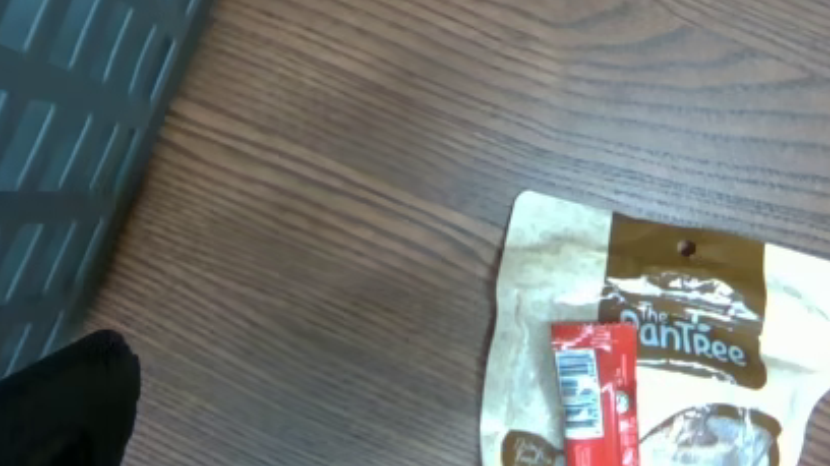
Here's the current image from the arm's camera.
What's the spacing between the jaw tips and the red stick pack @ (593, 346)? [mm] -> 179 mm
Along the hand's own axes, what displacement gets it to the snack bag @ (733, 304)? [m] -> right: 0.108 m, down: 0.113 m, forward: 0.148 m
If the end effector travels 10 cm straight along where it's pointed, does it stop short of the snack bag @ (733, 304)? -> yes
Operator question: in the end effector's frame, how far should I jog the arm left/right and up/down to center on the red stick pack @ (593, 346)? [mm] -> right: 46 mm, down: 117 mm
